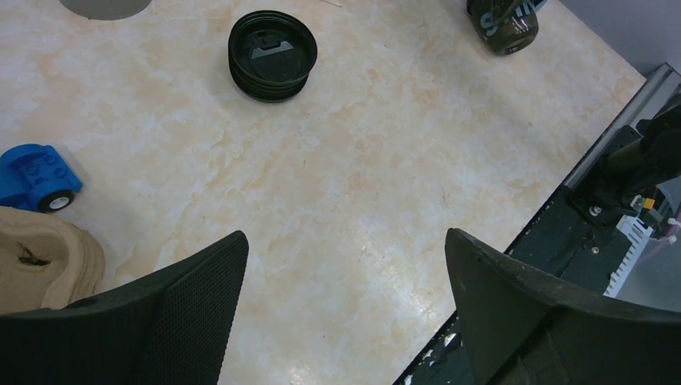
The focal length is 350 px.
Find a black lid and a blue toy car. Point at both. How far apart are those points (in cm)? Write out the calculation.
Black lid: at (273, 44), depth: about 37.9 cm
Blue toy car: at (41, 184), depth: about 29.7 cm
Difference across the image: about 24.2 cm
Depth difference = 37.9 - 29.7 = 8.2 cm
Total distance = sqrt(difference across the image^2 + depth difference^2) = sqrt(24.2^2 + 8.2^2) = 25.6 cm
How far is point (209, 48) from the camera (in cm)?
42.1
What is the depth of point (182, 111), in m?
0.383
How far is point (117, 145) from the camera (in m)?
0.354
